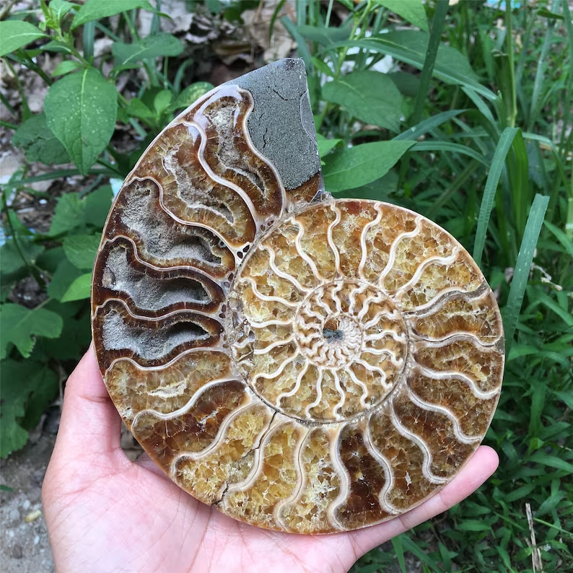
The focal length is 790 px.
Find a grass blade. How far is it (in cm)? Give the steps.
Location: (523, 267)
Endpoints: (506, 353), (540, 195)
Apparent size = √((540 − 506)² + (353 − 195)²) = 162 px
Real size ≈ 8.5 cm
Depth = focal length × real size / apparent size = 790 × 8.5 / 162 = 41.5 cm
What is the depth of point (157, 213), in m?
0.38
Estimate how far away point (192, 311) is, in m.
0.38
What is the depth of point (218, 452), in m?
0.39
